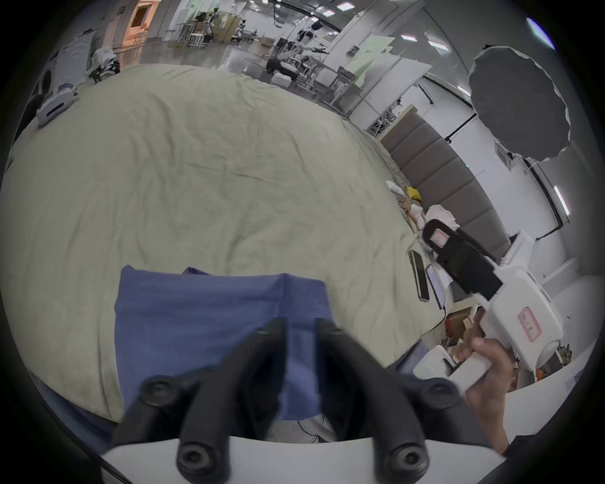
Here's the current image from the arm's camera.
1. If you measured straight from the point at column 387, row 205 to the point at column 233, row 304 with a ruler, what would you get, in cm? Round it.
56
2. Which one is more in the foreground, the point at column 233, row 304 or the point at column 361, row 287?
point at column 233, row 304
3. The point at column 387, row 205 closer than the point at column 296, row 215? Reply YES or NO.
NO
4. Is the point at column 178, row 204 farther from the camera than the point at column 268, row 182, or is it the other way around?
point at column 268, row 182
